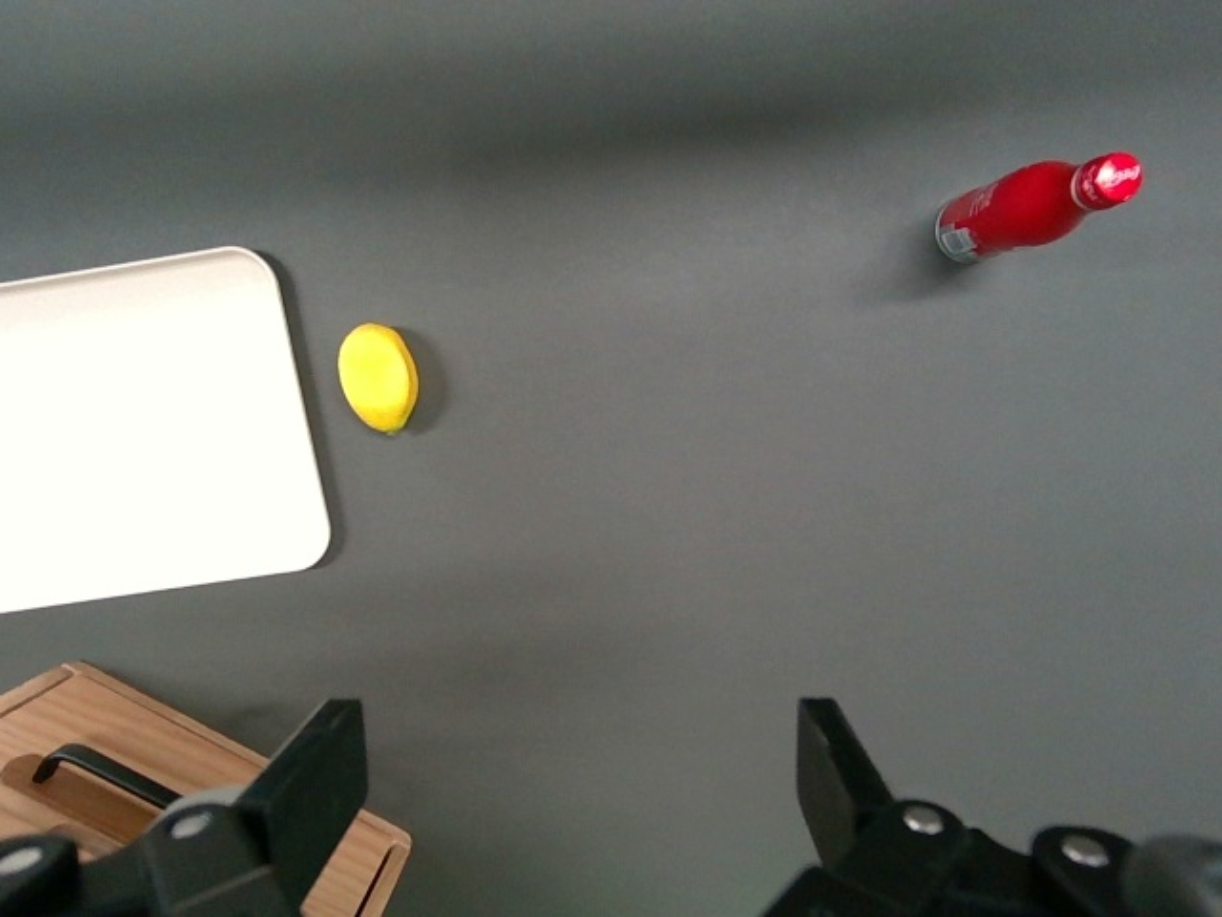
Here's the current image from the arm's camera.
Q1. Which horizontal direction does the yellow lemon take toward the smooth black bar handle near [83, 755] in this image, right or left?
A: right B: left
A1. B

Q2. Does the yellow lemon measure narrower than 3 cm?
A: No B: Yes
A2. A

Q3. To get to the yellow lemon, does the smooth black bar handle need to travel up or down in the frame?
A: up B: down
A3. A

